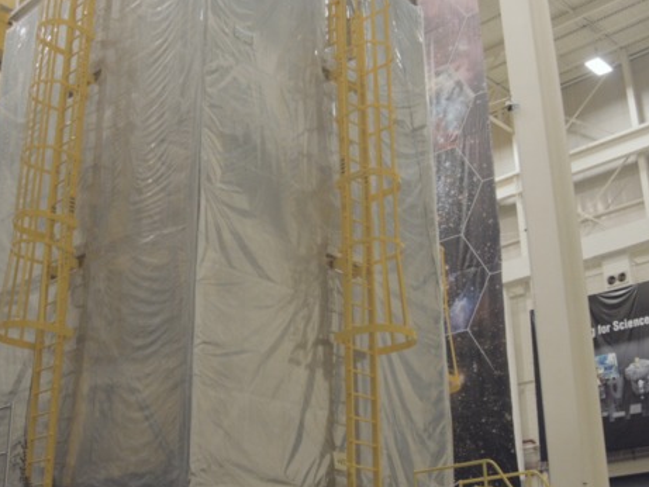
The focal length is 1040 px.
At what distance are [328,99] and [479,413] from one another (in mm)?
7059

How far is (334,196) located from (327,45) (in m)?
2.35

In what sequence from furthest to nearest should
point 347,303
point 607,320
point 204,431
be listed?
1. point 607,320
2. point 347,303
3. point 204,431

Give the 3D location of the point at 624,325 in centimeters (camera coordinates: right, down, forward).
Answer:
(825, 227, 2985)

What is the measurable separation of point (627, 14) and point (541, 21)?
49.4ft

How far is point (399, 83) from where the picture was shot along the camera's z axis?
16052 millimetres

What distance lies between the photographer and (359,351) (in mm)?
13359

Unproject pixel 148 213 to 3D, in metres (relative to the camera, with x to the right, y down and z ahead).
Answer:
(-2.18, -0.37, 12.81)

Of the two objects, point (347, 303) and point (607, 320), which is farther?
point (607, 320)

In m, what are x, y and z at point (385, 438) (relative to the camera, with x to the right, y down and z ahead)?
(0.76, 2.50, 13.60)

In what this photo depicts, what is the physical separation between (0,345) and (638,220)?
2254 centimetres

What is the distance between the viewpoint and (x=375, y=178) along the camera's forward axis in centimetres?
1457

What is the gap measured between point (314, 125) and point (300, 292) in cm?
248

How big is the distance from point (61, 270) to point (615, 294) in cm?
2065

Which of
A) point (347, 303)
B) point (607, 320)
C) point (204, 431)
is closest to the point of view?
point (204, 431)

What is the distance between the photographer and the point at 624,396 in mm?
29444

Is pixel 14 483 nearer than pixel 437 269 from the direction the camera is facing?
Yes

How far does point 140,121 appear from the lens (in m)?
13.5

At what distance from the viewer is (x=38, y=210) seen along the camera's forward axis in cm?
1326

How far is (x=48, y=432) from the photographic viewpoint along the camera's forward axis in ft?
40.9

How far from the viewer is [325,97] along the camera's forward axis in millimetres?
14591

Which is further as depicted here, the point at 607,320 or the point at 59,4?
the point at 607,320

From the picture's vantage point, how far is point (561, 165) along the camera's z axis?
17838 millimetres
